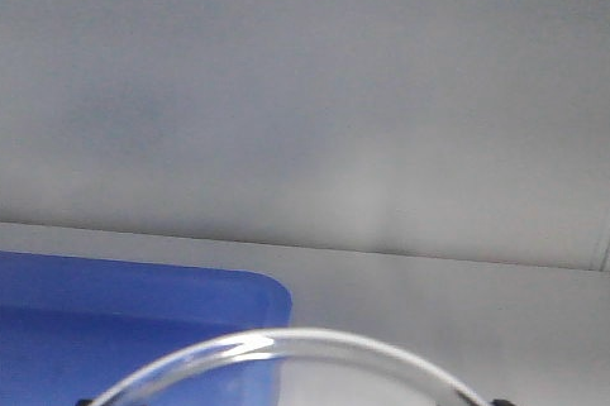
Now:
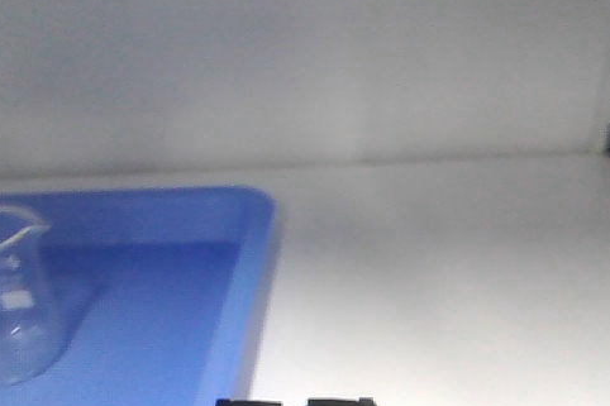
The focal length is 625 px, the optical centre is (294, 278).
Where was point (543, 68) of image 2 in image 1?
[564, 186]
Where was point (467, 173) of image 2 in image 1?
[480, 278]
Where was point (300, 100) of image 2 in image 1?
[322, 184]
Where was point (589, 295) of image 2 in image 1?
out of view
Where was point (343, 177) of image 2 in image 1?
[356, 266]
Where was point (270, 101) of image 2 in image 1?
[292, 182]
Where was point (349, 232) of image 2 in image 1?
[361, 331]
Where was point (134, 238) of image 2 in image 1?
[144, 312]
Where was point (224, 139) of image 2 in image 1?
[241, 211]
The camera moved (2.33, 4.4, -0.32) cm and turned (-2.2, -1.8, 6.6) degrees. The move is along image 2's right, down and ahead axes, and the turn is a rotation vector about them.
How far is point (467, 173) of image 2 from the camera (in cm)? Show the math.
Match in image 1: (480, 278)
Lens distortion: small
Corrected for the turn = (480, 278) rotated by (2.2, 1.8, -6.6) degrees = (499, 231)
Shift in y = 231 − 173 = 58 px
Pixels from centre = 231 − 278 = -47 px
Depth = (focal length × move down − pixels from centre × move ahead) ÷ shift = (625 × 4.4 − (-47) × (-0.32)) ÷ 58 = (2750 − 15.04) ÷ 58 = 2734.96 ÷ 58 = 47.2 cm
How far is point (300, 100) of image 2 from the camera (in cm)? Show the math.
Match in image 1: (322, 184)
Lens distortion: small
Corrected for the turn = (322, 184) rotated by (2.2, 1.8, -6.6) degrees = (329, 155)
Shift in y = 155 − 100 = 55 px
Pixels from centre = 155 − 278 = -123 px
Depth = (focal length × move down − pixels from centre × move ahead) ÷ shift = (625 × 4.4 − (-123) × (-0.32)) ÷ 55 = (2750 − 39.36) ÷ 55 = 2710.64 ÷ 55 = 49.3 cm
